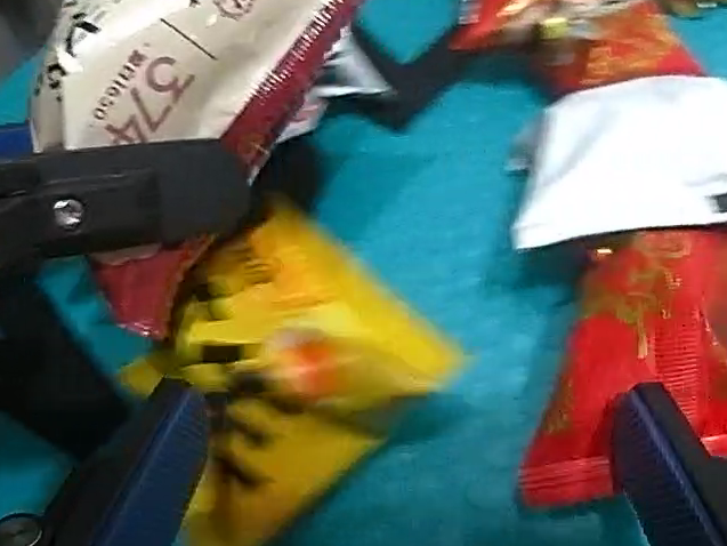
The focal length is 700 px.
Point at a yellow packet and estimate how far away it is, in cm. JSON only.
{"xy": [303, 338], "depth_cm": 13.7}
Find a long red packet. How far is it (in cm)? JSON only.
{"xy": [656, 338], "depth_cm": 12.7}
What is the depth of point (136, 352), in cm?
19.5
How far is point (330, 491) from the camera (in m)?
0.15
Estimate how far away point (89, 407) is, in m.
0.19
